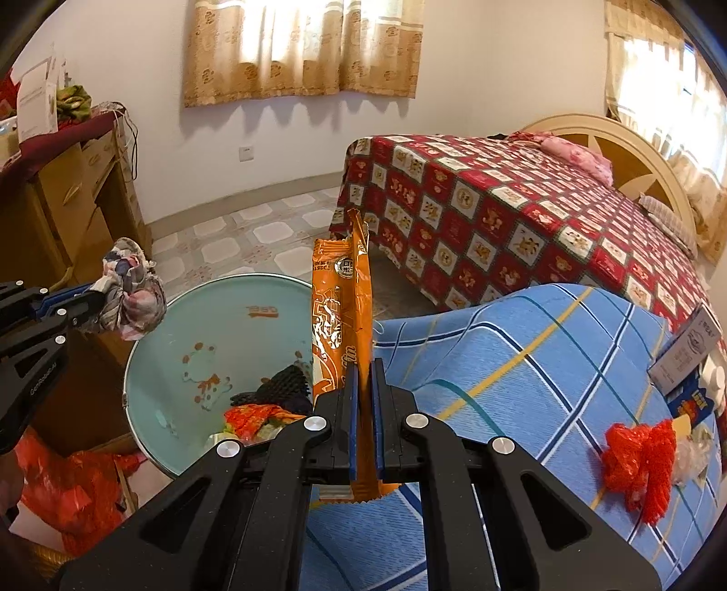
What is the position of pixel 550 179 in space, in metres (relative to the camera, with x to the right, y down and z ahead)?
(0.759, -0.475, 0.856)

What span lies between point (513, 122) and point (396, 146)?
2067mm

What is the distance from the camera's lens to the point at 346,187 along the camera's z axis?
103.6 centimetres

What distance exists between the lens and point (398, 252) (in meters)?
0.978

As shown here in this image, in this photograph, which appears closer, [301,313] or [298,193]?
[301,313]

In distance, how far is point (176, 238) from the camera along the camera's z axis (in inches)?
52.69

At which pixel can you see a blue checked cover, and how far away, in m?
[523,364], 0.215 m

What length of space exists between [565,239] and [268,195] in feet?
5.432

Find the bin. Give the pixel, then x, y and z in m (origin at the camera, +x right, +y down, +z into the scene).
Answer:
(182, 328), at (-0.196, 0.032, 0.266)

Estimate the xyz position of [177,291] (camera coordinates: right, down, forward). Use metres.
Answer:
(-0.812, -0.034, 1.065)

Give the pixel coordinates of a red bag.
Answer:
(68, 487)

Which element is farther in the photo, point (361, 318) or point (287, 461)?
point (361, 318)

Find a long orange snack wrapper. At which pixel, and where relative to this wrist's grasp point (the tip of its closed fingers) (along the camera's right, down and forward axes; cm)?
(339,318), offset (-1.2, -2.6, 1.4)

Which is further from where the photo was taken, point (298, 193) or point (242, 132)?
point (298, 193)

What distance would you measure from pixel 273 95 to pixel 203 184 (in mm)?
644

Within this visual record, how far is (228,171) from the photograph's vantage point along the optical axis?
1396 millimetres

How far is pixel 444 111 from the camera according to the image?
199.6cm

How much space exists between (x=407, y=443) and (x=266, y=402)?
0.336m

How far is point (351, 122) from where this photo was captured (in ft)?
5.452

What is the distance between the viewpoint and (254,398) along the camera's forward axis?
0.366 meters

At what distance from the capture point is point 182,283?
1100 millimetres
